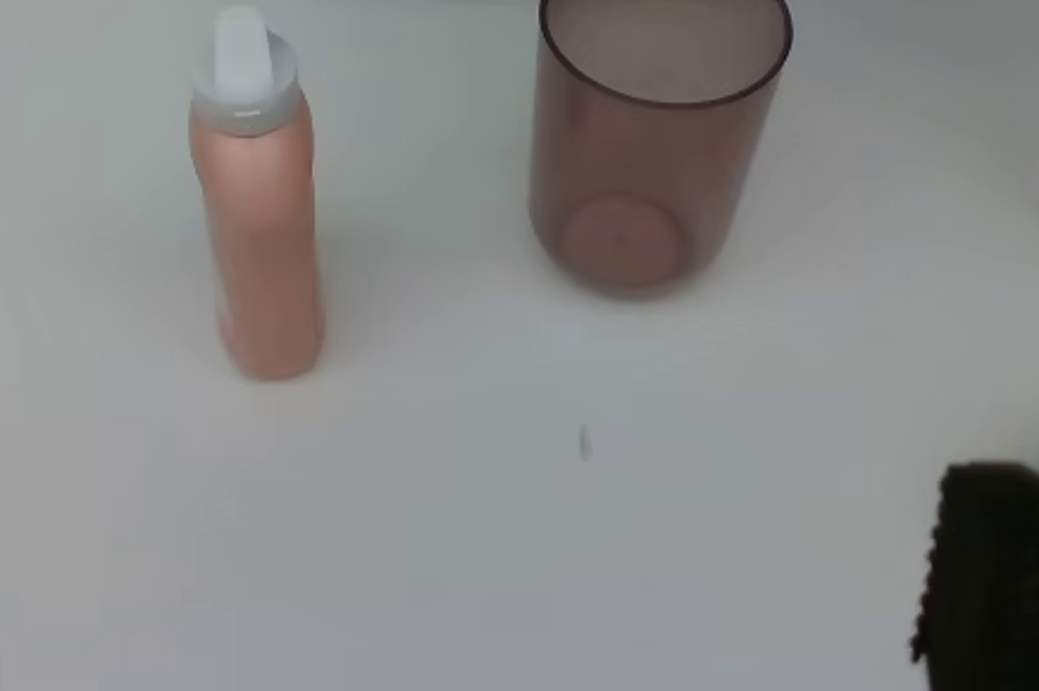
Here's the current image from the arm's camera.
From the mauve cup at (666, 36) to the pink bottle at (251, 122) it is 0.14 m.
Given the mauve cup and the pink bottle, the farther one from the lens is the mauve cup.
The pink bottle measures 0.03 m across.
